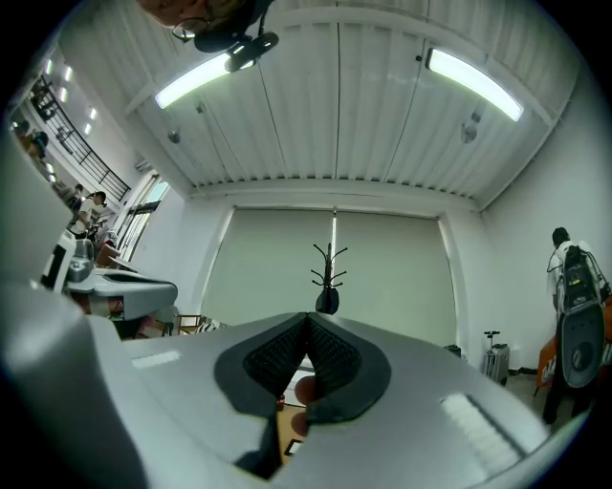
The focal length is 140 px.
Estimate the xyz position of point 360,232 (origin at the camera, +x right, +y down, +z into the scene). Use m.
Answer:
(0.680, -0.134, 1.885)

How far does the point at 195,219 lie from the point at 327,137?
7.881 feet

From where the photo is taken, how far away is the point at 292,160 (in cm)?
176.5

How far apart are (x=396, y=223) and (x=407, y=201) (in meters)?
0.371

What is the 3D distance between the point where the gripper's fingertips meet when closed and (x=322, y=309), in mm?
1106

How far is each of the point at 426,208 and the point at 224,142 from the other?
299.1cm

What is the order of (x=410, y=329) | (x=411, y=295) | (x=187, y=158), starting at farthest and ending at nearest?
1. (x=187, y=158)
2. (x=411, y=295)
3. (x=410, y=329)

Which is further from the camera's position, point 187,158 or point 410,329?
point 187,158

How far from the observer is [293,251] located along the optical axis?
1868 mm

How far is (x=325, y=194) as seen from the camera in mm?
1986

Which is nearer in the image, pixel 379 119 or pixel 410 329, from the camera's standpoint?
pixel 379 119

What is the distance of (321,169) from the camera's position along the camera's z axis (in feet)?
6.054

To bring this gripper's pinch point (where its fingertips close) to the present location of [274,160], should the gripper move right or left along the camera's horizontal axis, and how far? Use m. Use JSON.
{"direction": "left", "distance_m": 0.468}

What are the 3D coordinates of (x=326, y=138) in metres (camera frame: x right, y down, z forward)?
(0.191, -1.179, 1.426)

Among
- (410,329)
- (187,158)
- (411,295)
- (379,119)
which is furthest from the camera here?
(187,158)

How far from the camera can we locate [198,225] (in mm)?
2007

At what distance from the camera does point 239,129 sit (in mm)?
1349

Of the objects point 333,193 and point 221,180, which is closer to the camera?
point 333,193

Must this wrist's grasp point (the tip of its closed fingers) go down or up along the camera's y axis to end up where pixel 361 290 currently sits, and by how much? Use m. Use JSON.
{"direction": "down", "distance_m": 0.507}

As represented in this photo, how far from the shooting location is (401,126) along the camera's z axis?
1.110 metres

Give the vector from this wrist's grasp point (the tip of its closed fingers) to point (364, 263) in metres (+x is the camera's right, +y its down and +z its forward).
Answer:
(0.686, 0.202, 1.595)

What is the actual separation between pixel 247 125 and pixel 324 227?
5.297ft

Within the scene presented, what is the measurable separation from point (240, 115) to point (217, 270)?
6.639 feet

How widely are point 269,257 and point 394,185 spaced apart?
6.679ft

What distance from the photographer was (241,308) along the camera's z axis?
1612 millimetres

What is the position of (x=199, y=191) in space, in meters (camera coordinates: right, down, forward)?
(-2.089, -0.968, 2.256)

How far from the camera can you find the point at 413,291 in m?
1.474
